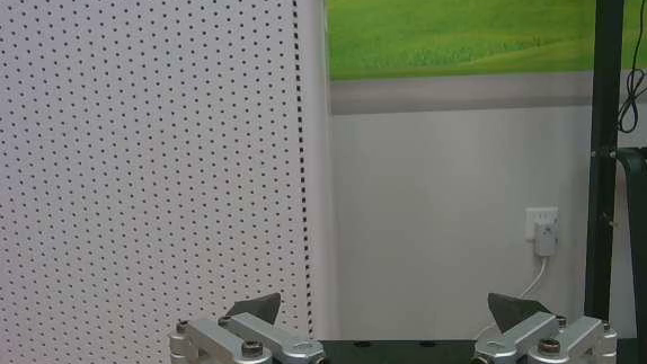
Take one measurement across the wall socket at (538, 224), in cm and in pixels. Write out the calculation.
Actual size ≈ 8.0 cm
Opposite edges: (525, 224), (557, 224)
Apparent size = 557 - 525 = 32 px
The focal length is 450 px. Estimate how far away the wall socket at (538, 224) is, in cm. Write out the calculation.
Depth = focal length × actual size / apparent size = 450 × 8.0 / 32 = 112.5 cm
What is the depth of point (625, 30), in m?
1.087
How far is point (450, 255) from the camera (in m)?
1.177
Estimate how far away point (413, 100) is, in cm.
111.8
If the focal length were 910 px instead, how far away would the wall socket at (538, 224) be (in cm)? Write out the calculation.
Depth = focal length × actual size / apparent size = 910 × 8.0 / 32 = 227.5 cm
